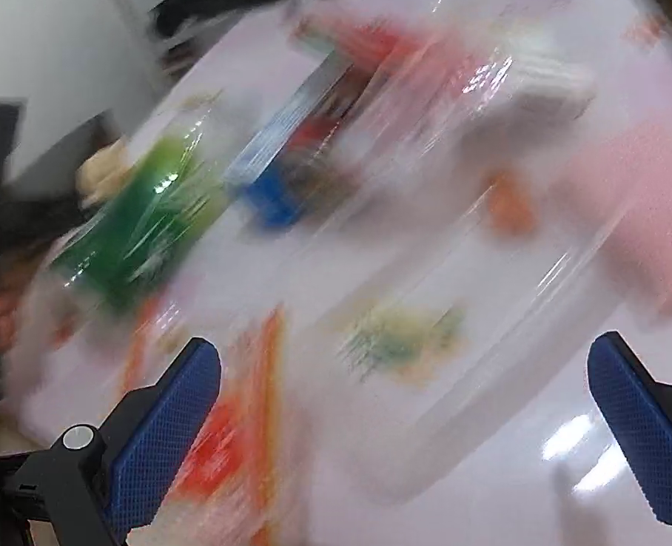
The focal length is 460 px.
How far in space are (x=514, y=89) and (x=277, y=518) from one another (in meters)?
0.254

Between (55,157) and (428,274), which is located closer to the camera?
(428,274)

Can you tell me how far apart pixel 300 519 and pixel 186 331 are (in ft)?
0.471

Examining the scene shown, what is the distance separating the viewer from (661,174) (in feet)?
0.609

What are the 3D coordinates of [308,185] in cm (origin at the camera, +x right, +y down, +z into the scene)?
(-1.7, -5.2, 27.0)

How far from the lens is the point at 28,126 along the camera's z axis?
4.180 feet

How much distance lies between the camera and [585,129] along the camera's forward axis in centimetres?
26.4

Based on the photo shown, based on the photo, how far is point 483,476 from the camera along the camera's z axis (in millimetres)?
170

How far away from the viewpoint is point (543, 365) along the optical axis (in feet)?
0.617

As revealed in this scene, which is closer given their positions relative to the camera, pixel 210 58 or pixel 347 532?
pixel 347 532

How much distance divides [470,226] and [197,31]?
1.160 m

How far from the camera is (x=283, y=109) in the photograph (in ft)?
1.048

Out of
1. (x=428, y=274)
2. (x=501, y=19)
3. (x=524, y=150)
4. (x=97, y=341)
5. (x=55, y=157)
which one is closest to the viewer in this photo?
(x=428, y=274)

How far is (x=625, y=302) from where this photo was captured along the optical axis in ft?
0.615

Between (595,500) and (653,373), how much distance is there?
2.46 inches

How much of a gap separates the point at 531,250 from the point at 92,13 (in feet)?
6.090

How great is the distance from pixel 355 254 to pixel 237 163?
104 mm

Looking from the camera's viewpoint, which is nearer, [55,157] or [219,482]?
[219,482]

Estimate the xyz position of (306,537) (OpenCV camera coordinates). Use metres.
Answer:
(-0.017, 0.120, 0.182)

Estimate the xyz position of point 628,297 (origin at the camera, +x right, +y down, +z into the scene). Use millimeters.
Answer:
(140, 16, 188)

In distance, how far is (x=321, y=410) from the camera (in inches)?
8.56

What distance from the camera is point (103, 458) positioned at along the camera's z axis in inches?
2.84

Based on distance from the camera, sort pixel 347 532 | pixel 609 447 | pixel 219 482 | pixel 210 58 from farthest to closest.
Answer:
pixel 210 58 → pixel 219 482 → pixel 347 532 → pixel 609 447
